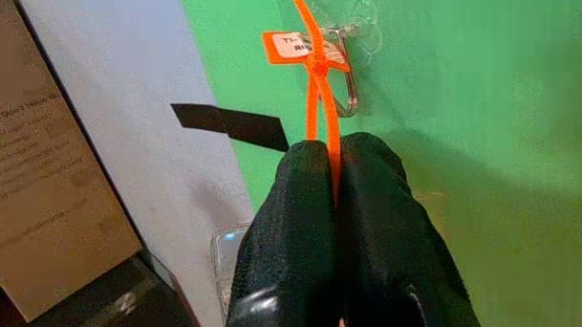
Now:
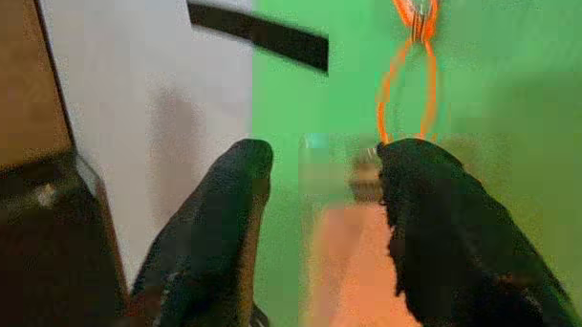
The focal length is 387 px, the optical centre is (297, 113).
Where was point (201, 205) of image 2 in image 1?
on the gripper
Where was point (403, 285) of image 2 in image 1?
on the gripper
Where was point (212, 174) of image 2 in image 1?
on the gripper
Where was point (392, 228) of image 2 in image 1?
on the gripper
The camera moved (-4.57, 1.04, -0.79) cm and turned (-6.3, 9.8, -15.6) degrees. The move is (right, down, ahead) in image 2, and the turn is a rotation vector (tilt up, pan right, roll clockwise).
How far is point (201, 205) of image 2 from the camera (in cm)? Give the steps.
In image 1: it moves with the camera, so can't triangulate
Depth ≈ 6.8 cm
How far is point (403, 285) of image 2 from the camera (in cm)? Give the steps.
In image 1: it moves with the camera, so can't triangulate
Depth ≈ 8.3 cm
